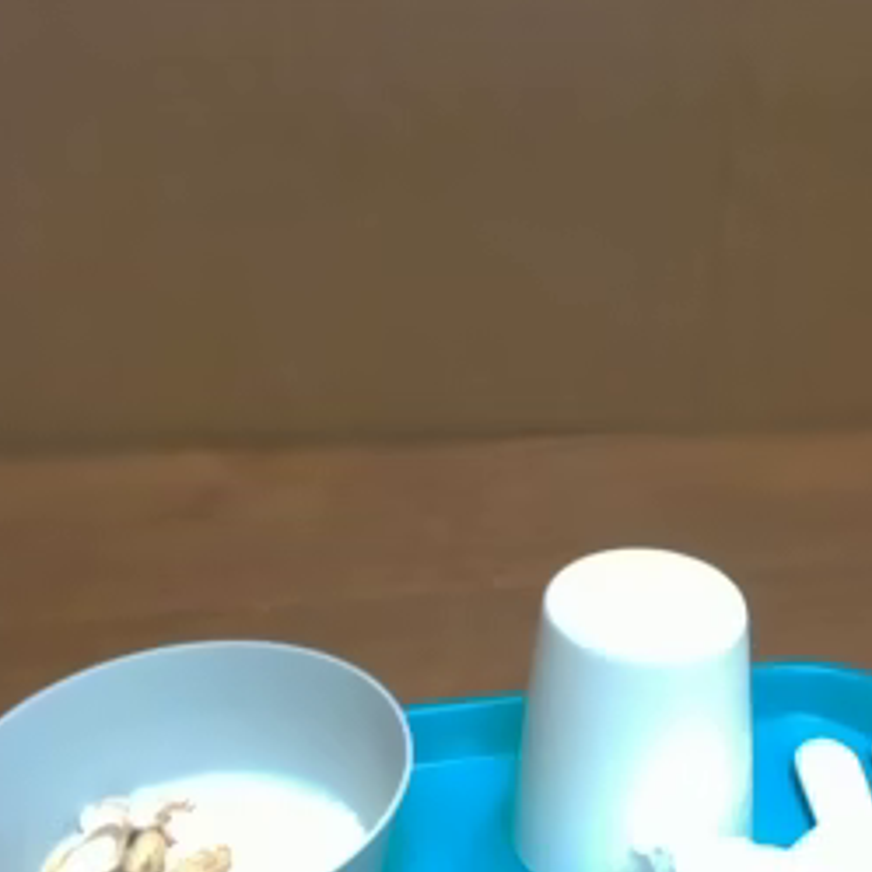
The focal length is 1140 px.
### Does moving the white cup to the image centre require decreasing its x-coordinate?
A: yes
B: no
A

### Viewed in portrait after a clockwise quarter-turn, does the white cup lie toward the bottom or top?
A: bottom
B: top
A

